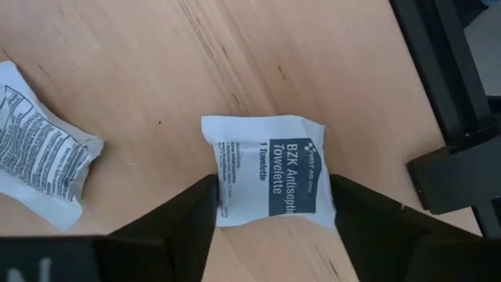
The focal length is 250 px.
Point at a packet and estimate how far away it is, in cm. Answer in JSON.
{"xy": [268, 148], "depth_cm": 10.2}
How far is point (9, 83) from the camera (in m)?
0.096
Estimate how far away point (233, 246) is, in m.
0.119
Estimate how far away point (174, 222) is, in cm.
6.4
